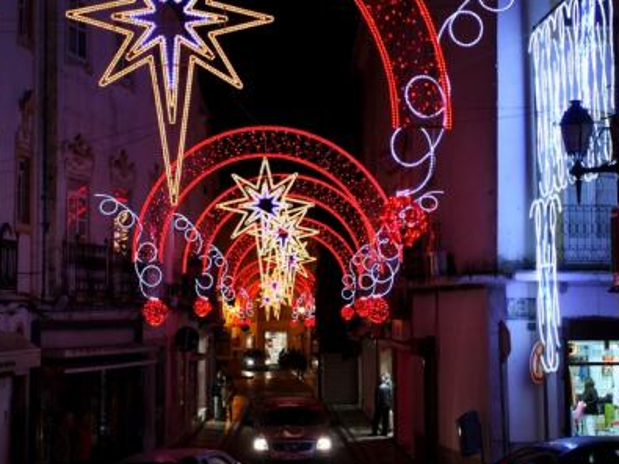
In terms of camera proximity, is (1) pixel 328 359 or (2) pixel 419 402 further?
(1) pixel 328 359

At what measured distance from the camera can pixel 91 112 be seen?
32.5m

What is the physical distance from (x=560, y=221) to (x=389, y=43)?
60.2 feet

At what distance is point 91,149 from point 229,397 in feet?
74.4

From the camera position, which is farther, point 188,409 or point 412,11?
point 188,409

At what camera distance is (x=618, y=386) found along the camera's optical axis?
2591 cm

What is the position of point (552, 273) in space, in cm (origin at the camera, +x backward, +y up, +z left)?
(-2494, -76, -446)

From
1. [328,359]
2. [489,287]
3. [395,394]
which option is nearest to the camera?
[489,287]

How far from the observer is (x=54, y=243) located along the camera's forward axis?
29417 mm

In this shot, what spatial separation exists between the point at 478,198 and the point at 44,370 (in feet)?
32.9

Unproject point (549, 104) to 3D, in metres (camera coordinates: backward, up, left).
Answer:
(-24.33, 2.30, -4.32)

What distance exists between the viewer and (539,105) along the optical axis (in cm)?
2529

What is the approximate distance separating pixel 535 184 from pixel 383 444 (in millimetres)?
17318

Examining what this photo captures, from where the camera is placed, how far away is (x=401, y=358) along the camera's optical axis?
1666 inches

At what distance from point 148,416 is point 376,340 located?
14108 millimetres

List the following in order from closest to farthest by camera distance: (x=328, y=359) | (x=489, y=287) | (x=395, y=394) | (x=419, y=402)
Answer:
(x=489, y=287) < (x=419, y=402) < (x=395, y=394) < (x=328, y=359)

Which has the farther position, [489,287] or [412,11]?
[412,11]

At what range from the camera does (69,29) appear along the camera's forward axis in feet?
102

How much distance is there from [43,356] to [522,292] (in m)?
10.3

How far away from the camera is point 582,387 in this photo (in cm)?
2577

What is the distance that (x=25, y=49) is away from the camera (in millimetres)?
27447

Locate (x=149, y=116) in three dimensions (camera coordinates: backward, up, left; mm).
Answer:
(-38832, 3330, 4622)

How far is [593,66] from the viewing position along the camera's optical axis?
2017 centimetres
